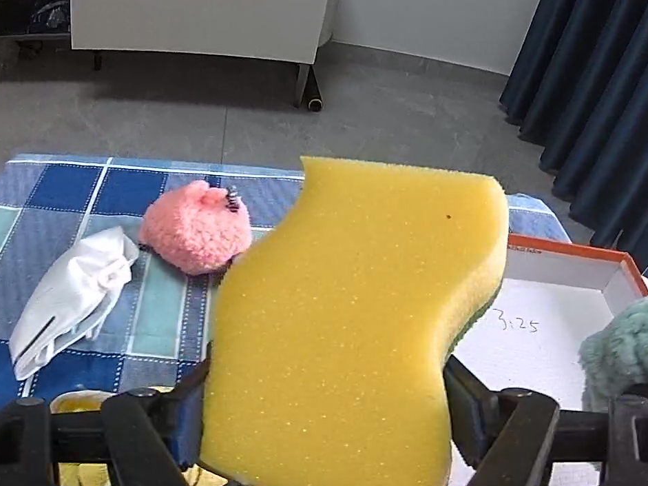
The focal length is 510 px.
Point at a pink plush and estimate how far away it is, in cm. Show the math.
Position in the image: (194, 227)
Opposite edges: (164, 259), (235, 192)
Size in the image = sqrt((235 - 164)^2 + (259 - 192)^2) = 98 px
Actual size: about 6.7 cm
Distance = focal length * actual size / size in the image = 510 * 6.7 / 98 = 34.9 cm
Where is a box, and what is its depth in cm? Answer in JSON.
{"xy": [573, 256], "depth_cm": 41.1}
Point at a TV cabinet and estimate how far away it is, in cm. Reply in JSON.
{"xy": [194, 7], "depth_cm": 101.9}
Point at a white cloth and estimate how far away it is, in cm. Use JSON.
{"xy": [70, 302], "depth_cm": 27.1}
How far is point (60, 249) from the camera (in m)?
0.35
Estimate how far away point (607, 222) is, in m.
1.11
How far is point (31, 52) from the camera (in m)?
1.29
